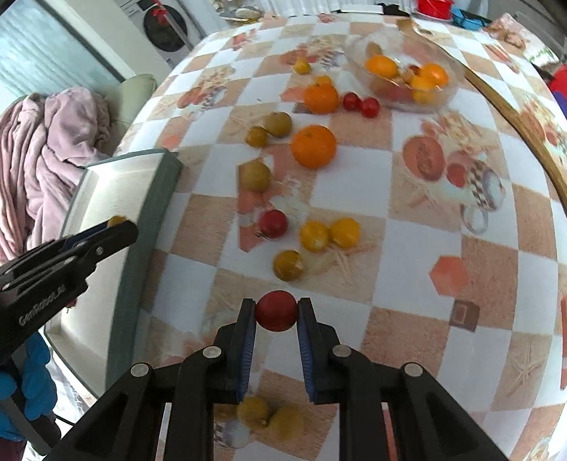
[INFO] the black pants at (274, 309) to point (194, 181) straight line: not in the image
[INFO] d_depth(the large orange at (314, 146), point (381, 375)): 5 inches
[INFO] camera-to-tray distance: 11 inches
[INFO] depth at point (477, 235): 6 inches
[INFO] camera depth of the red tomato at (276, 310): 4 inches
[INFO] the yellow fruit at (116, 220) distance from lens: 6 inches
